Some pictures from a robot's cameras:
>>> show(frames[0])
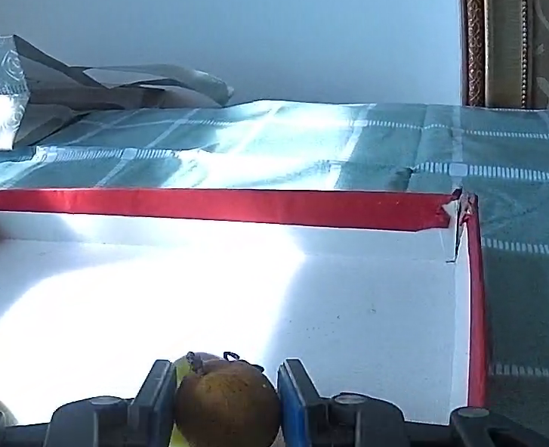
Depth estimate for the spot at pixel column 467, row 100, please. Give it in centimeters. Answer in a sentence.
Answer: The camera is 58.9 centimeters from the spot at pixel column 467, row 100.
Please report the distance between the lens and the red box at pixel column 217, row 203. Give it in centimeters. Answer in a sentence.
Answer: Its depth is about 30.2 centimeters.
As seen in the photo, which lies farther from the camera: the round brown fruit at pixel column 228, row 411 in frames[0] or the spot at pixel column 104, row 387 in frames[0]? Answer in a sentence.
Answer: The spot at pixel column 104, row 387 in frames[0] lies farther out.
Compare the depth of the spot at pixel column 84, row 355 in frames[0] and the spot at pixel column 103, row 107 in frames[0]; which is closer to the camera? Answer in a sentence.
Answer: The closer one is the spot at pixel column 84, row 355 in frames[0].
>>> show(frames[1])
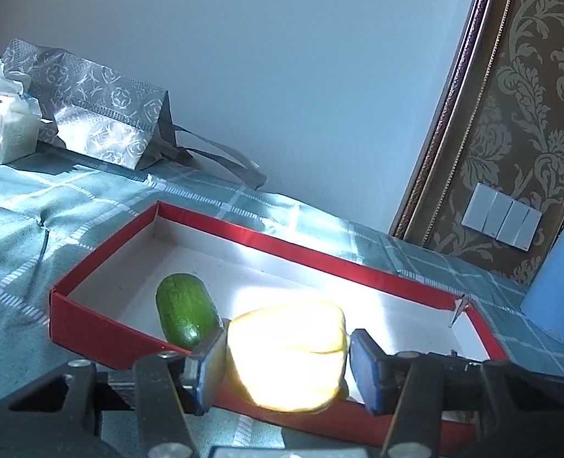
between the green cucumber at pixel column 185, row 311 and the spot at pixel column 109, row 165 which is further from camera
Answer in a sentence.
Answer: The farther one is the spot at pixel column 109, row 165.
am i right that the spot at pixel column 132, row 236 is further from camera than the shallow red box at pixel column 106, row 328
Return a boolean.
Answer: True
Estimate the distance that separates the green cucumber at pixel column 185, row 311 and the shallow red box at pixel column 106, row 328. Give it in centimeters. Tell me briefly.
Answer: Estimated: 4.3 centimeters.
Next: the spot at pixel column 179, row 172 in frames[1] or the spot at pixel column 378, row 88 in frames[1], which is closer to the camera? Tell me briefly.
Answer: The spot at pixel column 179, row 172 in frames[1].
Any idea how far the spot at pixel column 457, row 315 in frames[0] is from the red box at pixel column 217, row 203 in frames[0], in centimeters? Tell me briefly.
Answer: Estimated: 14.0 centimeters.
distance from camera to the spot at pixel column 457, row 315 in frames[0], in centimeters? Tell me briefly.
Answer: About 22.9 centimeters from the camera.
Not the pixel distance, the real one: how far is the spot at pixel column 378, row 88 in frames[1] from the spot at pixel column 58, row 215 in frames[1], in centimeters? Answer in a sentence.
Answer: I'd say 60.9 centimeters.
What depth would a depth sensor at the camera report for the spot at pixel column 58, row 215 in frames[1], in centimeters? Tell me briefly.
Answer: About 33.8 centimeters.
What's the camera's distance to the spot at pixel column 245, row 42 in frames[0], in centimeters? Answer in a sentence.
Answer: That's 71.3 centimeters.
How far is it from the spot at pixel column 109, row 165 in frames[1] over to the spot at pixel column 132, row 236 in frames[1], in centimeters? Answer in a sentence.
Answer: That's roughly 26.2 centimeters.
